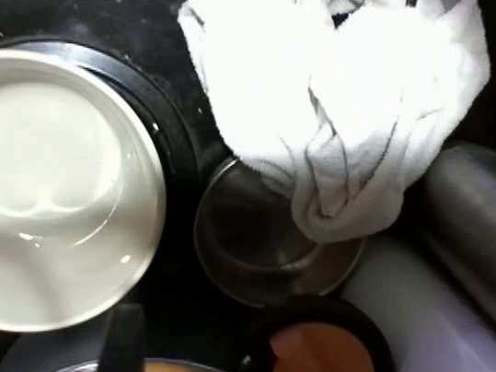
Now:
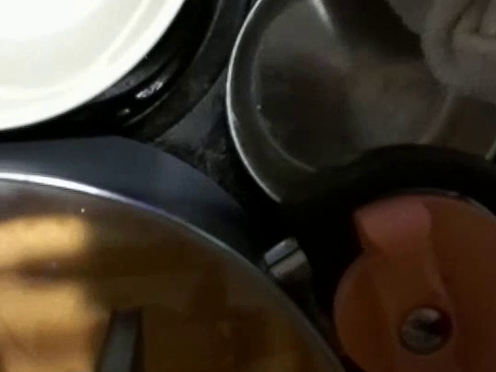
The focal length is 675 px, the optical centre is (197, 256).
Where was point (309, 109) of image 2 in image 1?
[249, 237]
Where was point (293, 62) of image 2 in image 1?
[231, 214]
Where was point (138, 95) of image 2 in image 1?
hidden
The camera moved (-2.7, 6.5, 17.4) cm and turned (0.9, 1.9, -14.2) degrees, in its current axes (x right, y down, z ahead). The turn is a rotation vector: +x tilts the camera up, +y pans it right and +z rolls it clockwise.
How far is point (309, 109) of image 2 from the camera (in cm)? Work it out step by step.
Match in image 1: (249, 237)
Lens distortion: small
Corrected for the turn = (249, 237) rotated by (-0.9, -1.9, 14.2) degrees = (229, 258)
Shift in y = 258 − 109 = 149 px
Pixels from centre = 258 − 256 = 2 px
Depth = (focal length × move down − pixels from centre × move ahead) ÷ shift = (675 × 6.5 − 2 × 17.4) ÷ 149 = (4387.5 − 34.8) ÷ 149 = 4352.7 ÷ 149 = 29.2 cm
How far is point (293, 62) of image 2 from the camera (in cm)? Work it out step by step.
Match in image 1: (231, 214)
Lens distortion: small
Corrected for the turn = (231, 214) rotated by (-0.9, -1.9, 14.2) degrees = (217, 231)
Shift in y = 231 − 62 = 169 px
Pixels from centre = 231 − 256 = -25 px
Depth = (focal length × move down − pixels from centre × move ahead) ÷ shift = (675 × 6.5 − (-25) × 17.4) ÷ 169 = (4387.5 − (-435)) ÷ 169 = 4822.5 ÷ 169 = 28.5 cm
